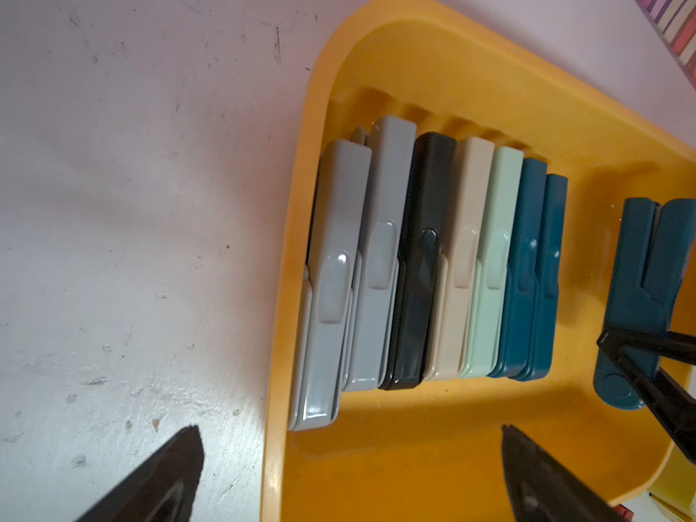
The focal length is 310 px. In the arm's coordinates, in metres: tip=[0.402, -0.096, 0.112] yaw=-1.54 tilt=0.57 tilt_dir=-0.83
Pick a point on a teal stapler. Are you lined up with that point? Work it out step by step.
Teal stapler: at (648, 268)
Going straight down, the gripper lands at: (291, 367)
Offset right in the picture ~ 0.247 m
Offset up in the picture ~ 0.038 m
Picture right, in the arm's axes = (cos(yaw), sin(yaw)) = (cos(-1.54), sin(-1.54)) = (0.031, -1.000)
Picture up, in the arm's axes = (-sin(yaw), cos(yaw)) = (1.000, 0.031)
Move = offset right * picture right + offset up * picture up = 0.247 * (0.031, -1.000) + 0.038 * (1.000, 0.031) = (0.046, -0.246) m
New position = tip + move = (0.402, -0.096) + (0.046, -0.246) = (0.448, -0.342) m
Distance to move = sqrt(0.046**2 + (-0.246)**2) = 0.250 m
Lined up (within 0.02 m)? 0.250 >= 0.02, so no
